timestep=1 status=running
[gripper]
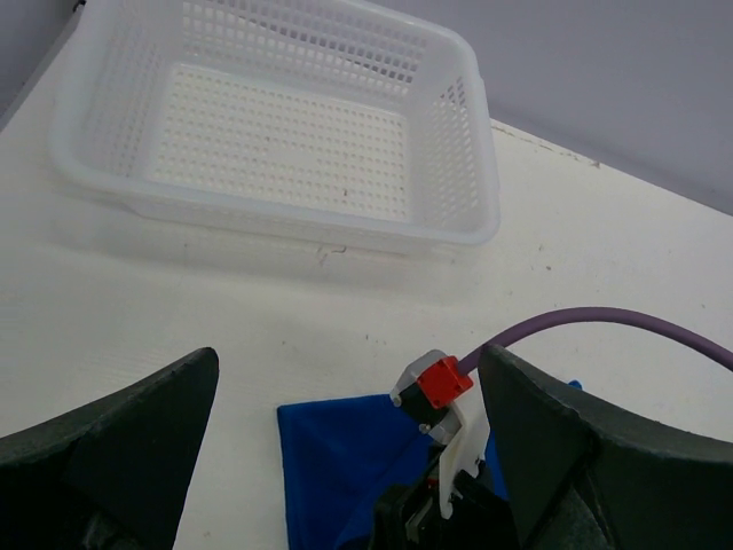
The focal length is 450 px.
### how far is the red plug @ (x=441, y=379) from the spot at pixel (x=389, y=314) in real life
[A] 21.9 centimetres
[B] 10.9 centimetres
A

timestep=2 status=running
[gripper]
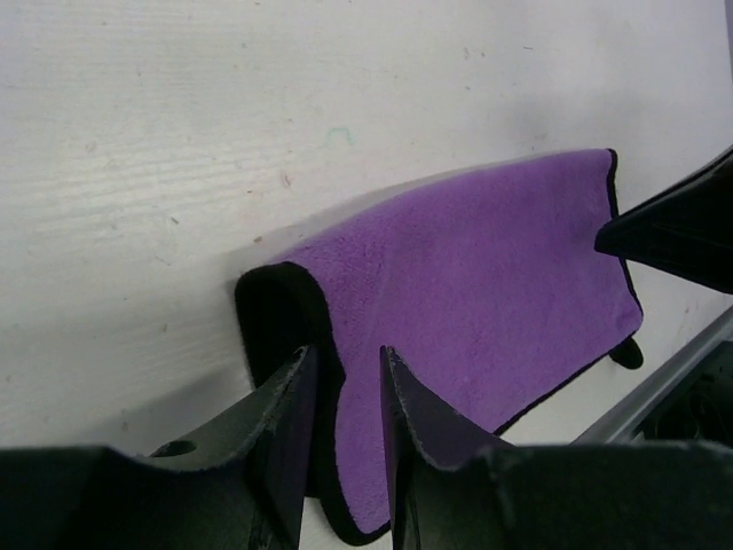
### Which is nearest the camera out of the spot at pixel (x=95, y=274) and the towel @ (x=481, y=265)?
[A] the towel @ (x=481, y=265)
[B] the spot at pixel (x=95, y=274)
B

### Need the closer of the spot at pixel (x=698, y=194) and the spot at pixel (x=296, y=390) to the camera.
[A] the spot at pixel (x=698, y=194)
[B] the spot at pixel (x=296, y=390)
B

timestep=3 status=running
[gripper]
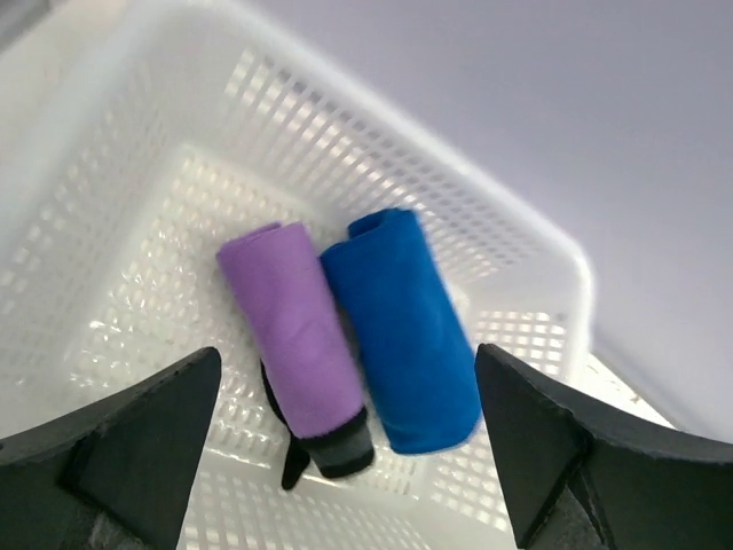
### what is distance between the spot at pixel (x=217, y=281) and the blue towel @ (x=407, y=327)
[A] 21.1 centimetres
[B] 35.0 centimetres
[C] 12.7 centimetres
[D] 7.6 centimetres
C

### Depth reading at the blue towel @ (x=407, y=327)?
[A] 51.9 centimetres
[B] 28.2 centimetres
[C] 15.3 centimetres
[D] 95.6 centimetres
B

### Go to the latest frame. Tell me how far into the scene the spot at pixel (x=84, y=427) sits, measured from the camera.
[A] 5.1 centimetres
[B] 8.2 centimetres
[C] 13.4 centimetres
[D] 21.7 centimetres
B

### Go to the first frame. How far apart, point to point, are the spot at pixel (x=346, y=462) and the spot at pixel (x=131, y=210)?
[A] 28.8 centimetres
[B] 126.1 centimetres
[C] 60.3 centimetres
A

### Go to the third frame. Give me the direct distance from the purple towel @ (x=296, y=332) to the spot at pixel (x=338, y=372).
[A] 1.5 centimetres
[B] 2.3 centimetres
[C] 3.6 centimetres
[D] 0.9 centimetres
C

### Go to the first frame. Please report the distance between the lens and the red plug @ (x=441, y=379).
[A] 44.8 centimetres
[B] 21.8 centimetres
B

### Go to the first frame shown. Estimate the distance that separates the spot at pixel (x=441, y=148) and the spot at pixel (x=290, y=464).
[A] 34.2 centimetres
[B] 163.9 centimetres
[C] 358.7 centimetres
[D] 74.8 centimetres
A

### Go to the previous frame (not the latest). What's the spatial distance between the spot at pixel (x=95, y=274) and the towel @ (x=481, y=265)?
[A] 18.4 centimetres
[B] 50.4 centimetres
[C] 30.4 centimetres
A

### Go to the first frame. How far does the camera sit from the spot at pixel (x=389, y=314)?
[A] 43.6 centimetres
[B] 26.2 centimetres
A

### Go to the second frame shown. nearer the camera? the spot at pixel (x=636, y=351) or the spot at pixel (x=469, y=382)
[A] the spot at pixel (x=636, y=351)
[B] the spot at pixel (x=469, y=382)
B

